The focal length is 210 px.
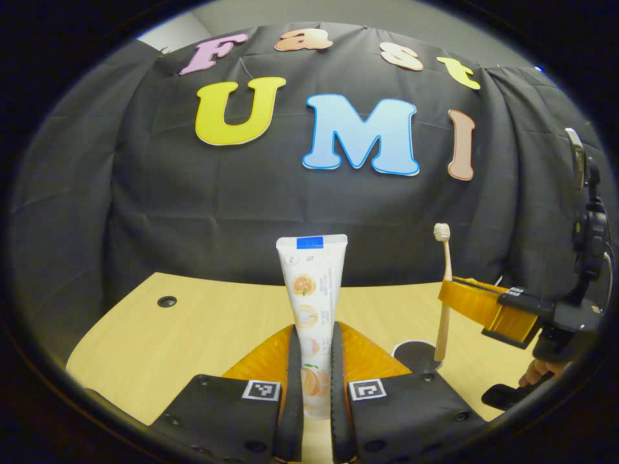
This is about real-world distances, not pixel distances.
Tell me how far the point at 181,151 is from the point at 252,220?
422 millimetres

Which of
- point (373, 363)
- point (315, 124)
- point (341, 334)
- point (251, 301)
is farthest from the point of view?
point (315, 124)

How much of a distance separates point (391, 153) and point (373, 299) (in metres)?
0.57

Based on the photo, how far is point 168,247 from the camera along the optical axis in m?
0.72

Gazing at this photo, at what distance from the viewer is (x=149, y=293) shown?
18.10 inches

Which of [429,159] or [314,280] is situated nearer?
[314,280]

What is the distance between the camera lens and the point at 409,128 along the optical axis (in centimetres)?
61.3

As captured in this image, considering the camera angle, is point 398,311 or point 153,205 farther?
point 153,205

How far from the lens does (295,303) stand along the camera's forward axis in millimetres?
101

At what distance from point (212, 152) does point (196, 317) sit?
60.1 cm

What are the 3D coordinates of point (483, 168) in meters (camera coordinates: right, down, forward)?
(0.787, -0.340, 0.649)

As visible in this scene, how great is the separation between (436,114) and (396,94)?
0.19 meters

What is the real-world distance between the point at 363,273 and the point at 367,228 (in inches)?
8.06

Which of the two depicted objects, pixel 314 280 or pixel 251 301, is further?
pixel 251 301

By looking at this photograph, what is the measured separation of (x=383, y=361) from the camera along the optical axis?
0.08 m

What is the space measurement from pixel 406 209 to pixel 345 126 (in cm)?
40.4

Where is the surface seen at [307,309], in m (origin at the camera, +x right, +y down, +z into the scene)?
(-0.001, 0.045, 0.099)

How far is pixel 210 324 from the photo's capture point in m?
0.40

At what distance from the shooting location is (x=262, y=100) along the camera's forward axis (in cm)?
58.8

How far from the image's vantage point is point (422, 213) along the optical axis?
0.71m

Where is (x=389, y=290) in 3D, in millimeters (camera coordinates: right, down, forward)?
(271, 226, 634)

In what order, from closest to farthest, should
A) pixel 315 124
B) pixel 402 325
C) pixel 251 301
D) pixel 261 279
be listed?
pixel 402 325 < pixel 251 301 < pixel 315 124 < pixel 261 279

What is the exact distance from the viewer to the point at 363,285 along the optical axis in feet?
2.57
